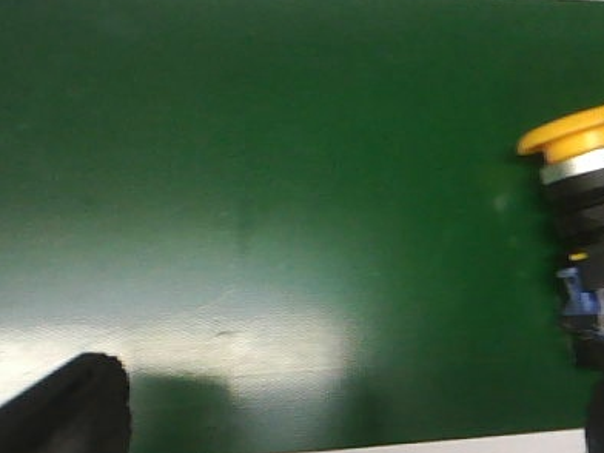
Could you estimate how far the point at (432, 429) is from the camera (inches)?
9 in
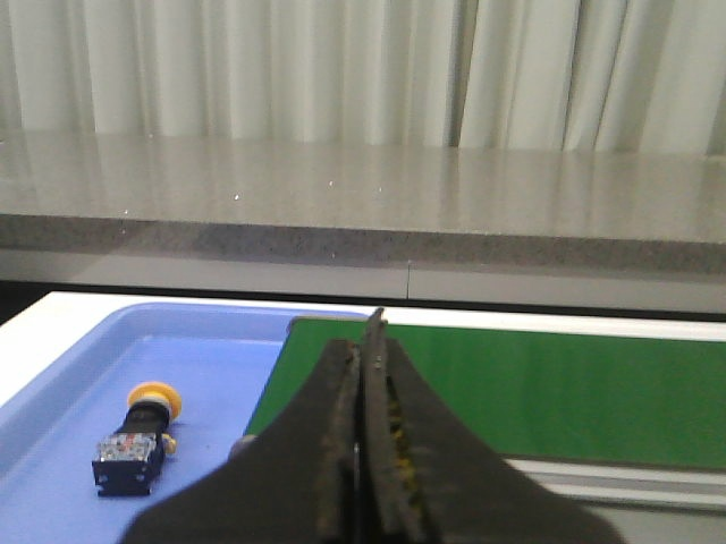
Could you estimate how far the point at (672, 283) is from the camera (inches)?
24 in
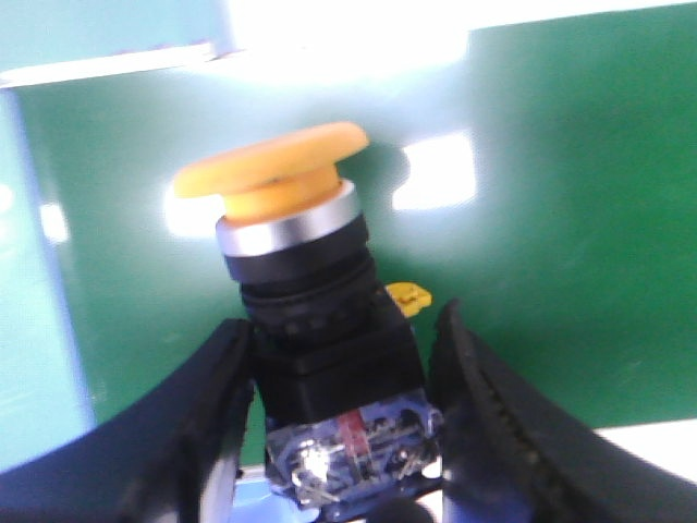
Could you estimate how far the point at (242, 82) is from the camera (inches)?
7 in
